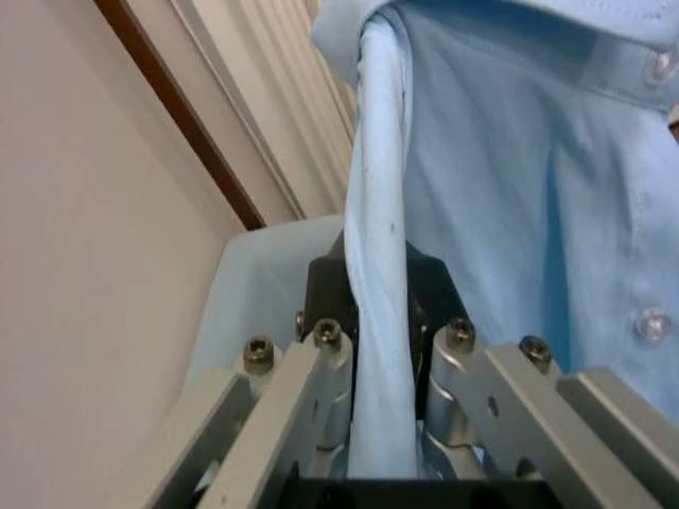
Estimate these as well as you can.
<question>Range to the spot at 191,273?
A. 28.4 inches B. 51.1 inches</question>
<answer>A</answer>
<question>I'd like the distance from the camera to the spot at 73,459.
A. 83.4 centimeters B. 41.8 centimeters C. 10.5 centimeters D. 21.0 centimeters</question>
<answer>B</answer>
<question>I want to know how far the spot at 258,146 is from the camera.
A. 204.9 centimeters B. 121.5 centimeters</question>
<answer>B</answer>
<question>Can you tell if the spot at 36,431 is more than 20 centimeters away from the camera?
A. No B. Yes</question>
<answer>B</answer>
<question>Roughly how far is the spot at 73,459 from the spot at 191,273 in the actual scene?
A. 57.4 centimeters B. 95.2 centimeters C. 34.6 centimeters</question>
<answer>C</answer>
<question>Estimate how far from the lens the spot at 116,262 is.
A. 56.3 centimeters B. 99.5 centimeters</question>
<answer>A</answer>
